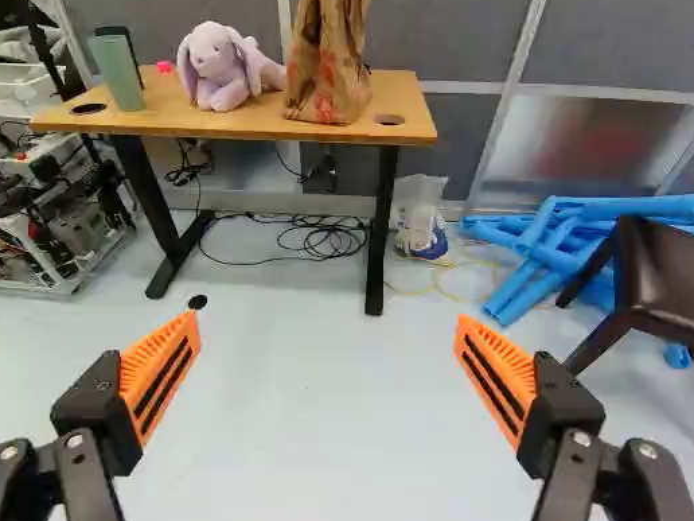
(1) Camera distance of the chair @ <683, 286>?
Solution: Approximately 82 centimeters.
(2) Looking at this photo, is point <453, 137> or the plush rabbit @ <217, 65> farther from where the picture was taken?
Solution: Point <453, 137>.
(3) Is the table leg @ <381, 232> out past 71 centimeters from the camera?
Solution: Yes.
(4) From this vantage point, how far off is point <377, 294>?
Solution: Approximately 128 centimeters.
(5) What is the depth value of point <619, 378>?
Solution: Approximately 111 centimeters.
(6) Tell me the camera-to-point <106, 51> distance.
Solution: Approximately 72 centimeters.
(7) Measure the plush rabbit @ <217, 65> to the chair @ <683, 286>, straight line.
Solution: Approximately 128 centimeters.
